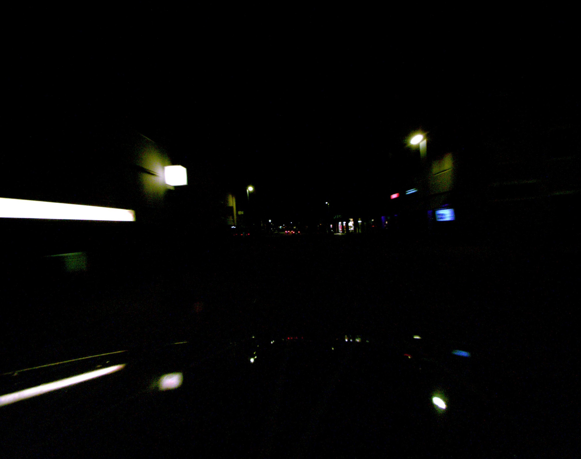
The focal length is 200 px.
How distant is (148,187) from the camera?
8.16m

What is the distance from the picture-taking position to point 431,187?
42.6ft

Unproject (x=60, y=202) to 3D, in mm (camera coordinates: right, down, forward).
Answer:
(-2275, -292, 2007)

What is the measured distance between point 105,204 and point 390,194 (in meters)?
19.5

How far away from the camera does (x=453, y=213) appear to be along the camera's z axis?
37.1 ft

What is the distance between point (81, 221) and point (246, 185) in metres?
26.3

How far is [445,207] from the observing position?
12.2 meters

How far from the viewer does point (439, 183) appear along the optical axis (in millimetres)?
12343

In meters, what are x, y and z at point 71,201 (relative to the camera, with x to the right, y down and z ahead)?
(-2.27, -0.31, 2.10)

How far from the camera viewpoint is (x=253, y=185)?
46.5m

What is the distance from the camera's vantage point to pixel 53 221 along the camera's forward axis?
4837 millimetres

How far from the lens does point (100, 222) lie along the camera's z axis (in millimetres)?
6028

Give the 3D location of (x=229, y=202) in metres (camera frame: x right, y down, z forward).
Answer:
(-6.01, -2.87, 19.71)

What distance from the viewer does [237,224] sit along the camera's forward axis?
22.8 m

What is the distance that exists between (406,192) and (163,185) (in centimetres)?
1602
